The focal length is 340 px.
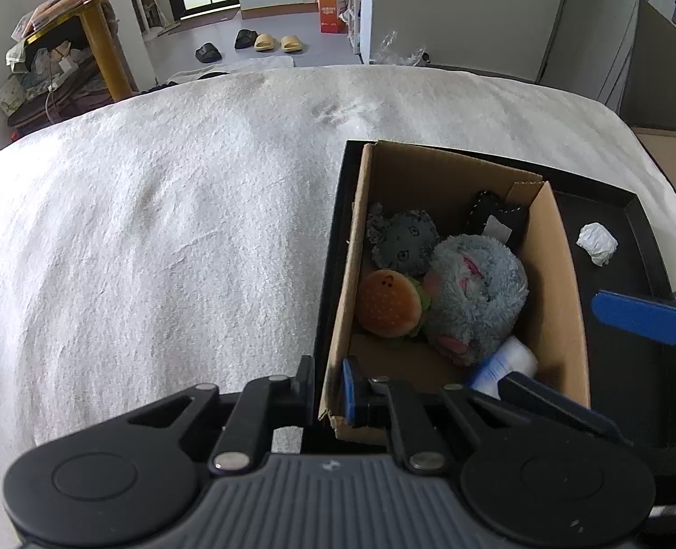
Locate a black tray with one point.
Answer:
(625, 389)

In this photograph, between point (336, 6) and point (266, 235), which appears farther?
point (336, 6)

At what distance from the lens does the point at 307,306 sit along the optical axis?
249 millimetres

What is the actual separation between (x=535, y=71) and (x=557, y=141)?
1.243 meters

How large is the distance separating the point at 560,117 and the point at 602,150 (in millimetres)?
88

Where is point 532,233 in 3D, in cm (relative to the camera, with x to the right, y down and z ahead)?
(14.5, -3.2, 21.8)

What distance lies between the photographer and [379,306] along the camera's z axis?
0.692 ft

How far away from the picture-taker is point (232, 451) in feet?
0.201

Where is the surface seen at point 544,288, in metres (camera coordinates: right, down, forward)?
(0.139, 0.008, 0.193)

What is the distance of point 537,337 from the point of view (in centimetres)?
19.2

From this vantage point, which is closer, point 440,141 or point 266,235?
point 266,235

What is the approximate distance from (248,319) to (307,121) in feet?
0.880

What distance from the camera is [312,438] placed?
0.585 ft

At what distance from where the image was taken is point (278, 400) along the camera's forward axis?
0.092 meters

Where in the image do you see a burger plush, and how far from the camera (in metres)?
[390, 305], 0.207 metres

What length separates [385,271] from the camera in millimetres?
218

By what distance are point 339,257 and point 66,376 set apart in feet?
0.896

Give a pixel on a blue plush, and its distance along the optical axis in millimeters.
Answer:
(477, 299), 188 millimeters

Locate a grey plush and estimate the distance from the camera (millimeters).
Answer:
[406, 243], 245 millimeters

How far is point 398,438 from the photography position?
0.068 metres

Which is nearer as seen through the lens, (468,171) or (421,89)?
(468,171)

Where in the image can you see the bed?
[155,232]

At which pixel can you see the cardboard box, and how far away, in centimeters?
(562, 272), 17.3 centimeters
